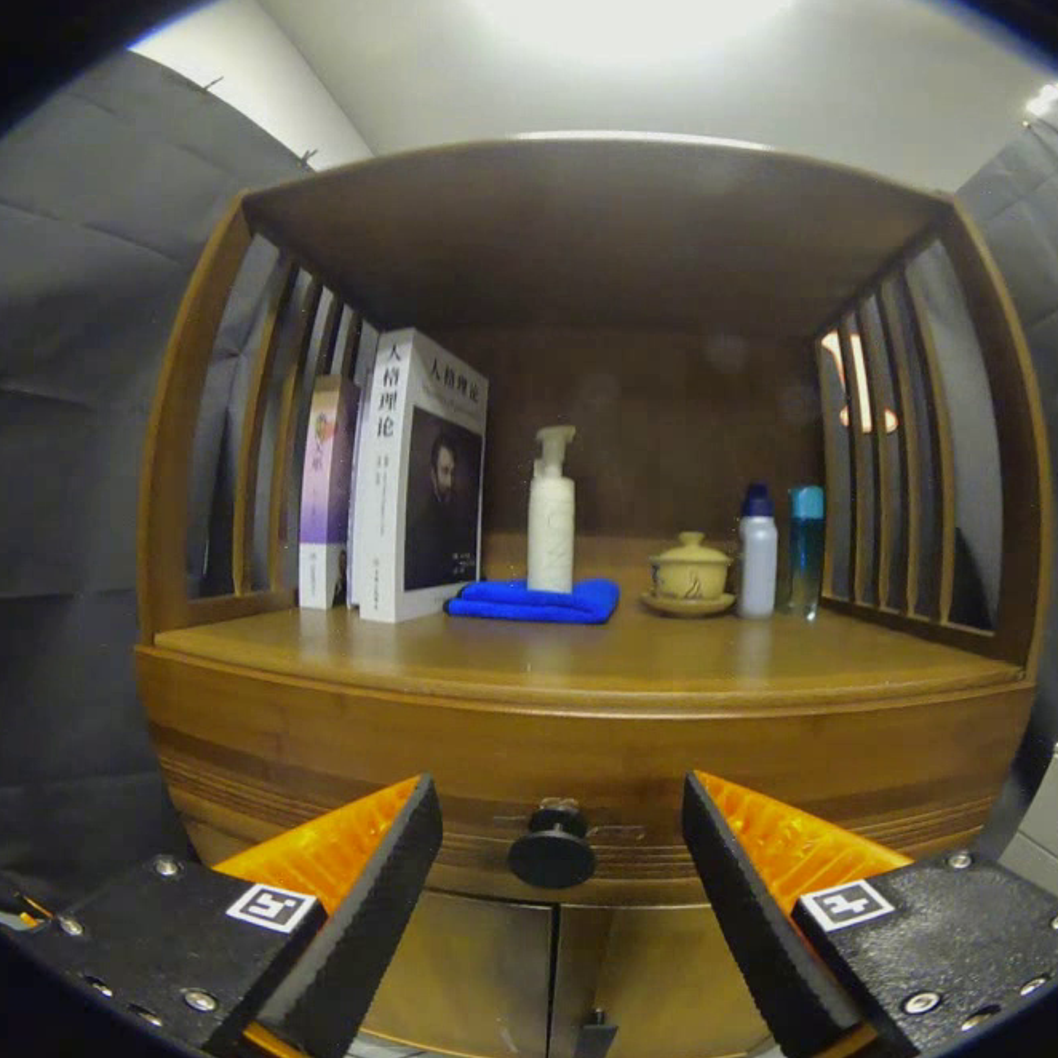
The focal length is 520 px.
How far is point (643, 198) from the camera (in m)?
0.299
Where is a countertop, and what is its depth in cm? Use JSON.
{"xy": [579, 654], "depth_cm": 31.6}
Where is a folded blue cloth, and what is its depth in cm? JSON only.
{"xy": [532, 601], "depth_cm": 44.2}
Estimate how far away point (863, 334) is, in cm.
40.6
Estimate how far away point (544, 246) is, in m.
0.384
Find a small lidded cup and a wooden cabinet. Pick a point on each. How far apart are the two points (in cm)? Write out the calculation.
Small lidded cup: pixel (692, 574), depth ≈ 45.4 cm
Wooden cabinet: pixel (290, 732), depth ≈ 23.6 cm
Gap across the image ≈ 27.5 cm
Depth gap = 45.4 − 23.6 = 21.8 cm
Distance = √(gap across the image² + depth gap²) = √(27.5² + 21.8²) = 35.1 cm
